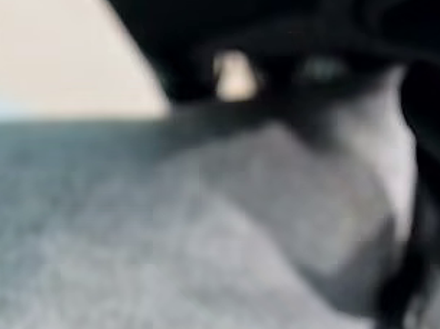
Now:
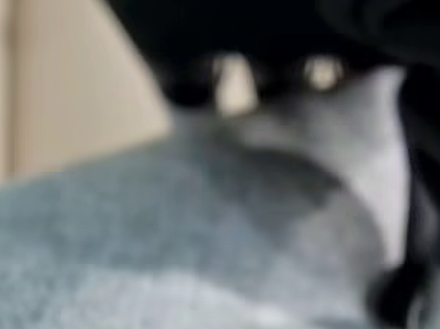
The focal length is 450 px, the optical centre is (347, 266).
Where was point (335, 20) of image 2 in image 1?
on the gripper
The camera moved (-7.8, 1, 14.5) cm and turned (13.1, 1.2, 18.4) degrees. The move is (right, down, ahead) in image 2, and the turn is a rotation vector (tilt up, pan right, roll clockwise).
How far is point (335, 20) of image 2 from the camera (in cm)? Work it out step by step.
Match in image 1: it moves with the camera, so can't triangulate
Estimated depth ≈ 6.7 cm
